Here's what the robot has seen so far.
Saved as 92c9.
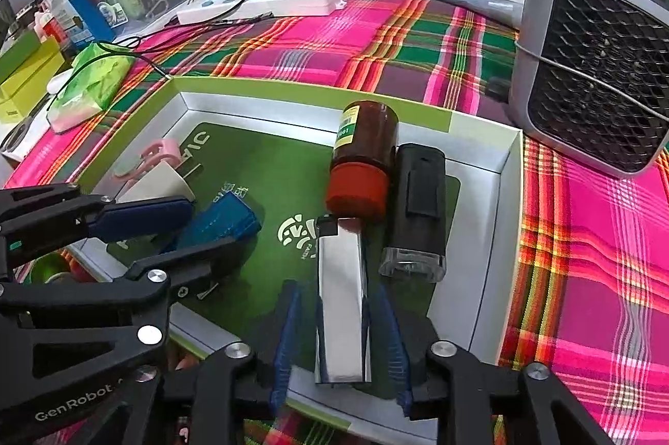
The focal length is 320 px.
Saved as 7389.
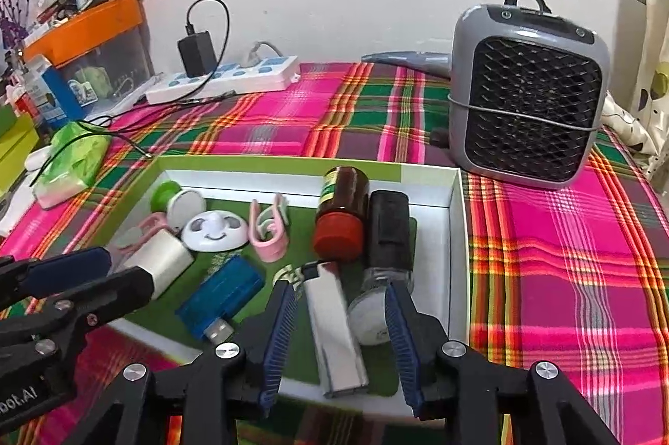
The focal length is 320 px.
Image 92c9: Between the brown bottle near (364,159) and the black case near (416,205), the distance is 3.1 centimetres.
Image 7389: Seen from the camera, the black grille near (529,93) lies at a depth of 16.5 centimetres.
